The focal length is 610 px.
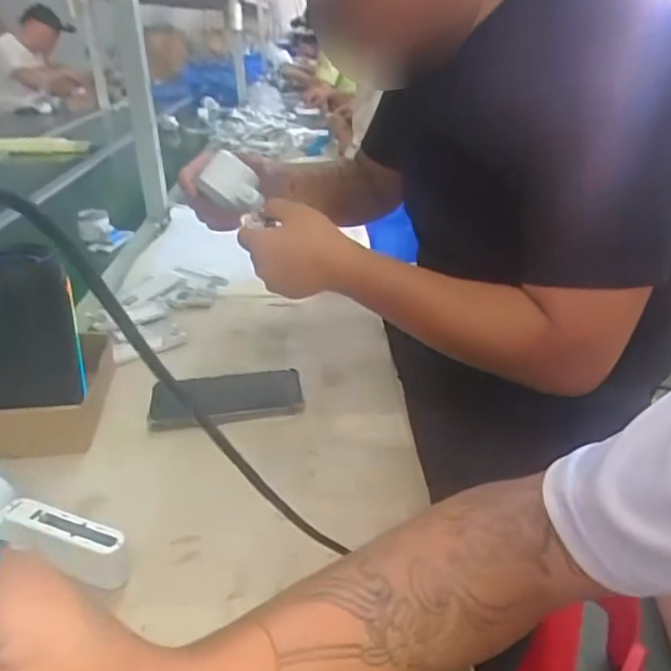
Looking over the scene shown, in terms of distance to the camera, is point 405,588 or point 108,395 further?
point 108,395

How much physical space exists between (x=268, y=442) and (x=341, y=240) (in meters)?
0.212

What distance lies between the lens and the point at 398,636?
0.966ft

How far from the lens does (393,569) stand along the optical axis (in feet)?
1.025

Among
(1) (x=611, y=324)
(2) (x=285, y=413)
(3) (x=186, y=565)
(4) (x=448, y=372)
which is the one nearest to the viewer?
(3) (x=186, y=565)

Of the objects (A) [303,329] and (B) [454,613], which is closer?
(B) [454,613]

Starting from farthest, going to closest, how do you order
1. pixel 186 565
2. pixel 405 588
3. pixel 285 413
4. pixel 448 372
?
pixel 448 372 > pixel 285 413 > pixel 186 565 > pixel 405 588

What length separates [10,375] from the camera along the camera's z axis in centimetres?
60.6

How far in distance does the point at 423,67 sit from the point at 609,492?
771 mm

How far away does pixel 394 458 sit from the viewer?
1.913ft

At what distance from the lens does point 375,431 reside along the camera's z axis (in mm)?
624

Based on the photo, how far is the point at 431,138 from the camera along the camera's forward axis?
32.62 inches

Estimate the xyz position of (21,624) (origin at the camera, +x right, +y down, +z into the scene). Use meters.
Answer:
(-0.101, 0.093, 0.196)

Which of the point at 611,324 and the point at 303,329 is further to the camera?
the point at 303,329

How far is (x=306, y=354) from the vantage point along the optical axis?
772mm

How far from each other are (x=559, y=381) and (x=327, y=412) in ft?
0.765

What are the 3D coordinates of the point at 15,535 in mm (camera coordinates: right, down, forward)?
(-237, 147, 451)

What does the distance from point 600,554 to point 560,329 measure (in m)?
0.250

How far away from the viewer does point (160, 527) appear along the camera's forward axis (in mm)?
505

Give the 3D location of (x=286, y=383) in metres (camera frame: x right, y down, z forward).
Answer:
(-0.054, 0.053, 0.675)

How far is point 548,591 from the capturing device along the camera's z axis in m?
0.342

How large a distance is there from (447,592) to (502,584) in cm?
3.3

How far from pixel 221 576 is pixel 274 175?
1.757 ft
